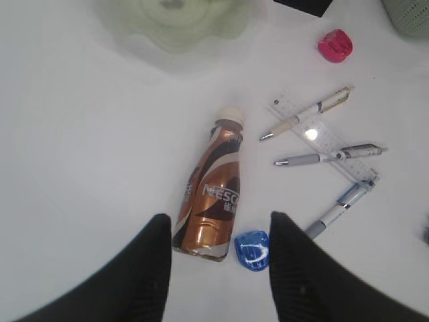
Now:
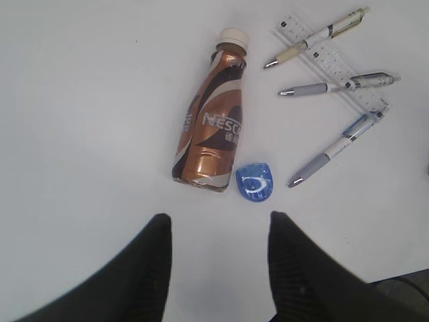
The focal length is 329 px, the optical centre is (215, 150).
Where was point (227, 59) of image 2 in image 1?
[225, 134]
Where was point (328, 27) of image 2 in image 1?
[317, 103]
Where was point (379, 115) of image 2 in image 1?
[371, 183]
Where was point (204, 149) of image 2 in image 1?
[203, 219]
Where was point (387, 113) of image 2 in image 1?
[378, 181]
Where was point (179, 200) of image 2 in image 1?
[179, 269]
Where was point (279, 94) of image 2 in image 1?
[275, 164]
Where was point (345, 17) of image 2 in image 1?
[332, 94]
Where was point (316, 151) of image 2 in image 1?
[313, 218]
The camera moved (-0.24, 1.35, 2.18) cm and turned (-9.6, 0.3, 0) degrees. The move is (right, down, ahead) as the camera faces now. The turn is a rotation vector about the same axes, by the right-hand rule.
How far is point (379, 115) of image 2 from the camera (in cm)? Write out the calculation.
In image 1: (371, 183)
Lens distortion: small
Without the rotation = (371, 183) rotated by (9.6, -0.3, 0) degrees = (368, 128)
Parallax in y = 128 - 115 = 13 px
Pixels from centre = 128 - 150 = -22 px
Depth = (focal length · move down - pixels from centre · move ahead) / parallax = (329 · 1.35 - (-22) · 2.18) / 13 = (444.15 - (-47.96)) / 13 = 492.11 / 13 = 37.9 cm
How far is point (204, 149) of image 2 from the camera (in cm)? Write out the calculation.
In image 1: (203, 219)
Lens distortion: small
Without the rotation = (203, 219) rotated by (9.6, -0.3, 0) degrees = (202, 163)
Parallax in y = 163 - 149 = 14 px
Pixels from centre = 163 - 150 = 13 px
Depth = (focal length · move down - pixels from centre · move ahead) / parallax = (329 · 1.35 - 13 · 2.18) / 14 = (444.15 - 28.34) / 14 = 415.81 / 14 = 29.7 cm
